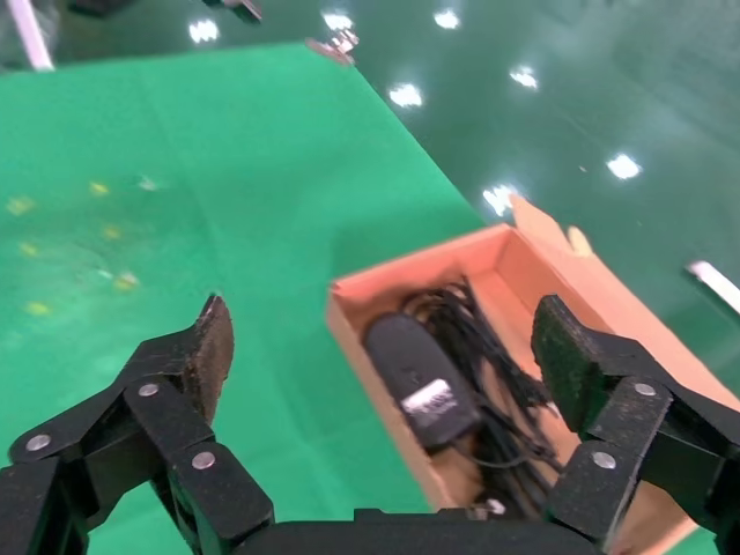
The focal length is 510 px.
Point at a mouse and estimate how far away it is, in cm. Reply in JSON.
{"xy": [417, 382], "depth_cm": 34.0}
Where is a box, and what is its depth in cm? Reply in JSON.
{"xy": [548, 272], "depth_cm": 41.4}
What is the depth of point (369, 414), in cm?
37.2
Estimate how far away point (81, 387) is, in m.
0.351
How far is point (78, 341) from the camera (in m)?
0.373
